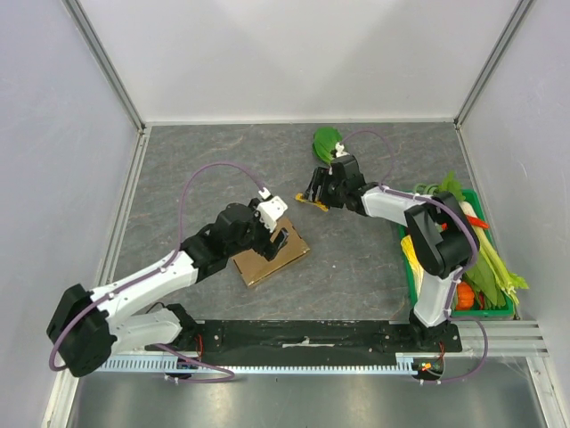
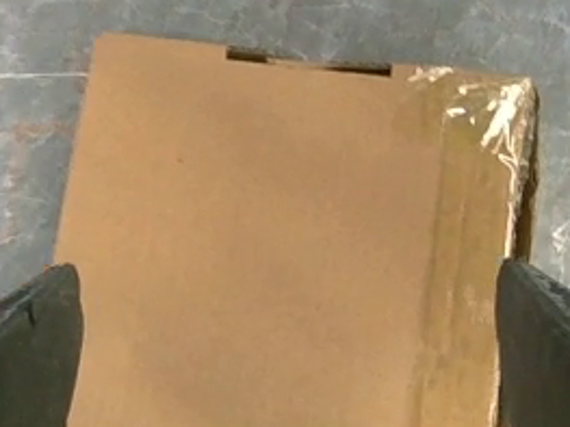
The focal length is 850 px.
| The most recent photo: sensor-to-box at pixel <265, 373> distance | 23.9 centimeters |
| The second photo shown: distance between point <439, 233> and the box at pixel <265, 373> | 6.3 centimeters |
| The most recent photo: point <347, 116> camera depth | 24.7 centimeters |
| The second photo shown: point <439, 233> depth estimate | 23.9 centimeters |
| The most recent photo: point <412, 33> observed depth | 28.4 centimeters |
